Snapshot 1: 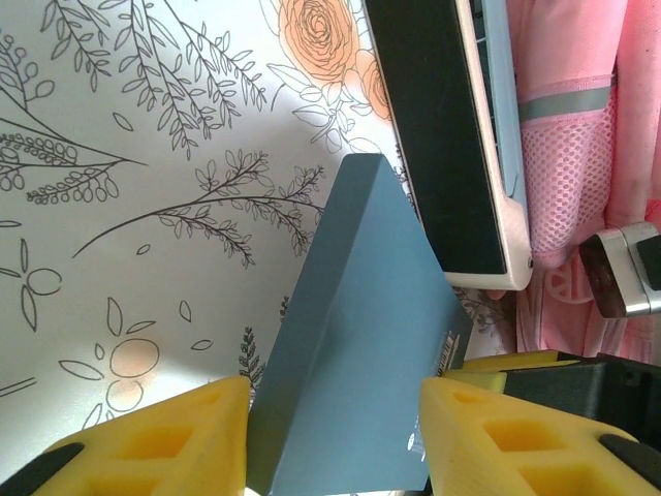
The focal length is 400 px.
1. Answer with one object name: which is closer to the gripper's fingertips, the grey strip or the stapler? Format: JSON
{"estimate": "stapler"}
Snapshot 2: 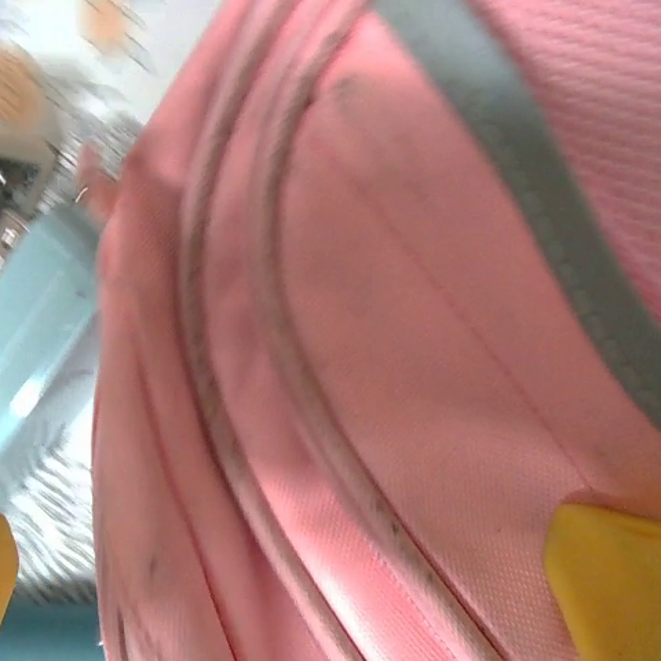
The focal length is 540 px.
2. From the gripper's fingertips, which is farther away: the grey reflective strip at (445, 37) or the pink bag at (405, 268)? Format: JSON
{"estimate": "grey reflective strip"}
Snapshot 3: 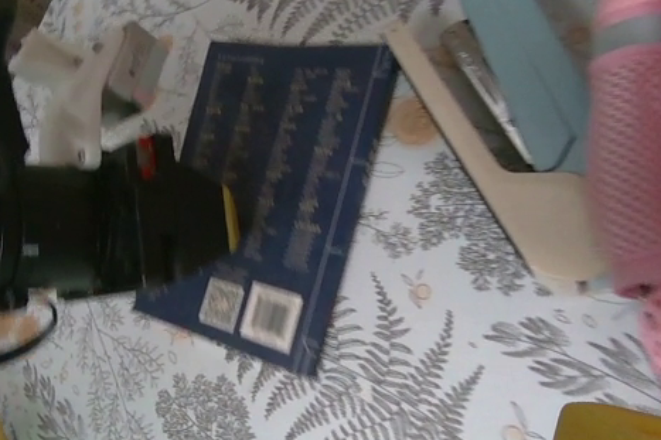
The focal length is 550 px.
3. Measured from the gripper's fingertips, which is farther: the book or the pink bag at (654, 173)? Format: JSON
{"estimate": "book"}
